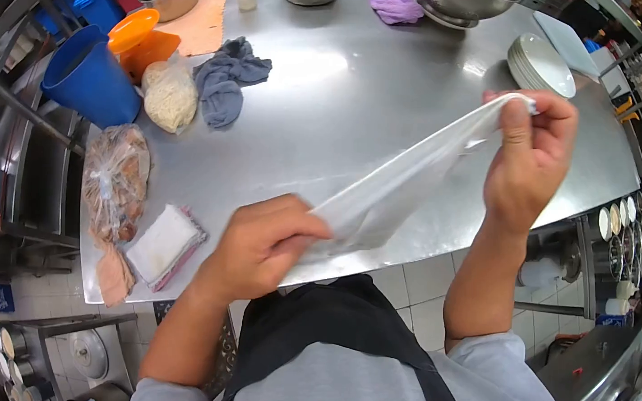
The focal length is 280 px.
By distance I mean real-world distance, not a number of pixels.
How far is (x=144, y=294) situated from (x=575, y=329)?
108.53 inches

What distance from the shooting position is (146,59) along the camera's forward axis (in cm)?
53.1

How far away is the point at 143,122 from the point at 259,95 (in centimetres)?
31.1

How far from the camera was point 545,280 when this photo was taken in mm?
956

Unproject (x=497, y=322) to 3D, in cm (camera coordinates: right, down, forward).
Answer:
(21.3, 14.7, 26.3)

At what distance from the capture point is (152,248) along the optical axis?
1.494ft

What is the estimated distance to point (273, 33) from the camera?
0.67 meters

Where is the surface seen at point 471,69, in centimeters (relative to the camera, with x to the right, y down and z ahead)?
(44.1, -39.7, 67.1)

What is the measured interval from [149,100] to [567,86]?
3.795ft

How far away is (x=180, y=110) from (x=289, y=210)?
18.54 inches

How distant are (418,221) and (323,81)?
0.39 metres

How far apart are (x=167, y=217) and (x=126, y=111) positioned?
0.30m

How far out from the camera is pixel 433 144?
0.19 meters

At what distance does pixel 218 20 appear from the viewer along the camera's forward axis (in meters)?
0.65

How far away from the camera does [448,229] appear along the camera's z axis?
0.55 meters

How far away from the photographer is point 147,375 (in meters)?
0.26

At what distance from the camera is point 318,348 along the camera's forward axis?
28.9 cm

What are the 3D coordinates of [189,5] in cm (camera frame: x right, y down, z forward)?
(-42.2, -62.1, 64.5)
